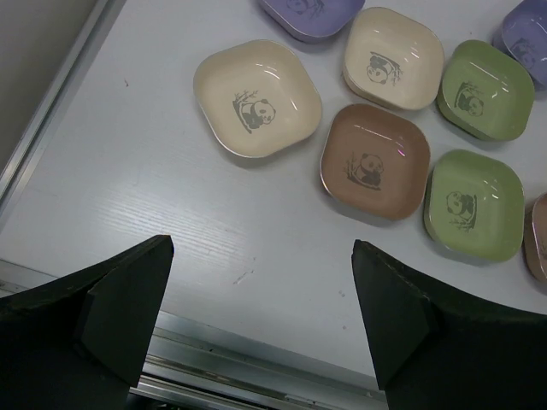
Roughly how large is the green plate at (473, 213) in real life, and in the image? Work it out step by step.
Real size ≈ 13.7 cm
Edges: (464, 252), (490, 159)
Size in the image = √((490 − 464)² + (252 − 159)²) = 97 px
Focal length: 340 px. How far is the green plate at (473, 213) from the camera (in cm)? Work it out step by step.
Distance = focal length × real size ÷ size in the image = 340 × 13.7 ÷ 97 = 48.0 cm
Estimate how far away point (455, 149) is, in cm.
48.9
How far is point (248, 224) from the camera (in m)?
0.408
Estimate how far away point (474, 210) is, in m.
0.476
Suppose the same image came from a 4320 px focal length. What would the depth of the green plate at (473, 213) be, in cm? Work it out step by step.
Distance = focal length × real size ÷ size in the image = 4320 × 13.7 ÷ 97 = 610.1 cm
